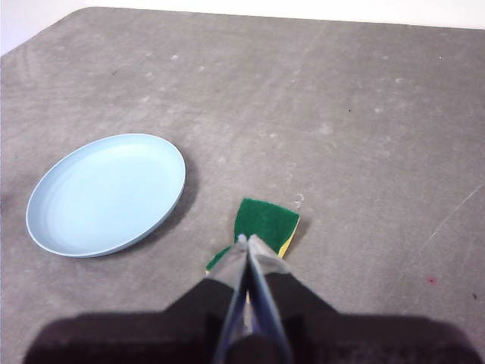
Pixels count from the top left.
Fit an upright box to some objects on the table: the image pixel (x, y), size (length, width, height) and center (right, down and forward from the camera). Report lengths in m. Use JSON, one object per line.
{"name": "light blue plate", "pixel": [108, 194], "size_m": [0.189, 0.188, 0.026], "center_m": [-0.174, 0.013, 0.449]}

